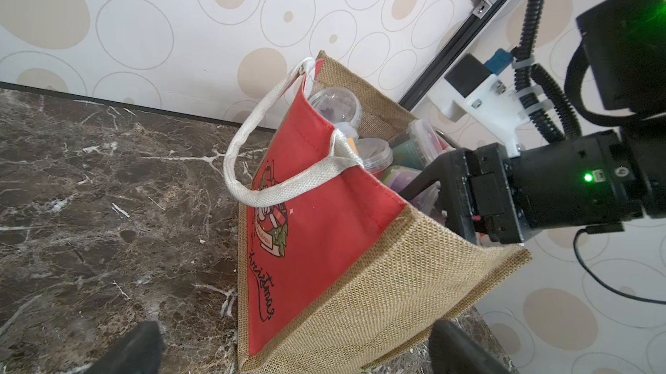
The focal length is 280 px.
How much space is there between your fingertips and the bag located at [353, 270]? Give it in mm. Leave out the unit.
113
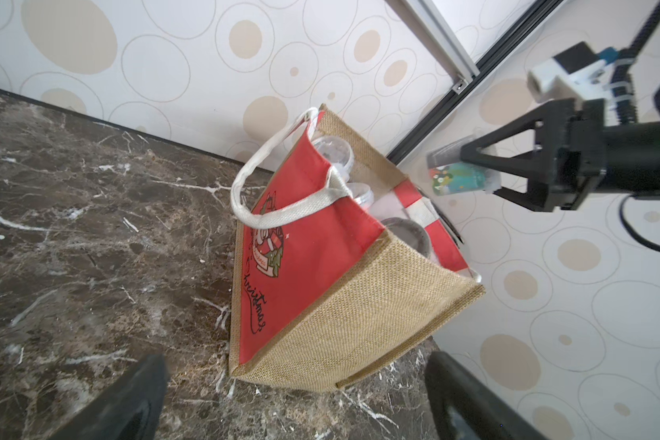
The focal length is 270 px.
How much space is there between your fingertips and the bag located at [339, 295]? Give it in mm. Leave out the unit.
153
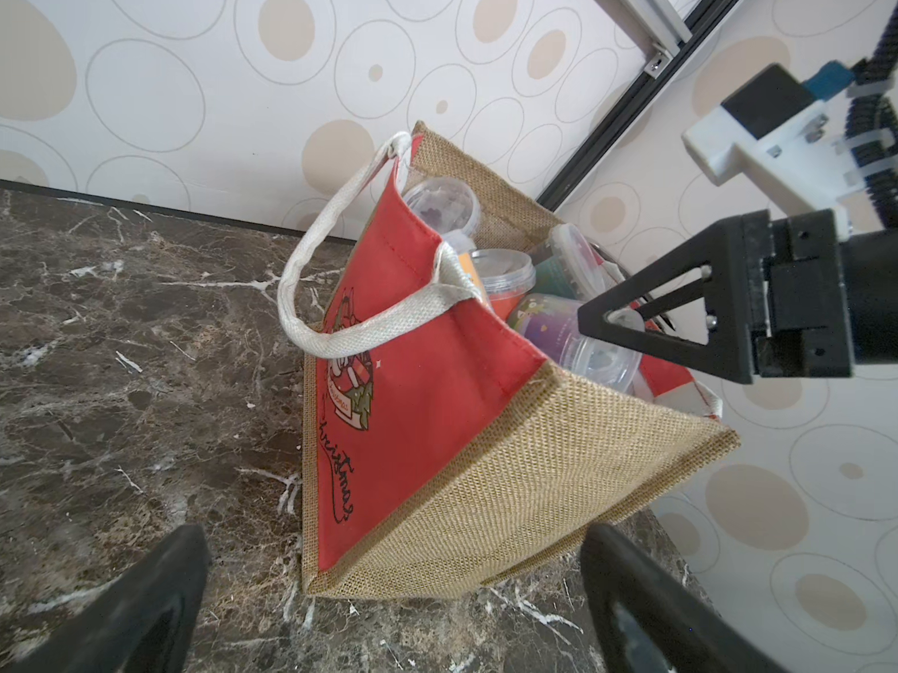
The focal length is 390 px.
How much space is there between your fingertips and the bag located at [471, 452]? Give it in mm. Leave out the unit.
98
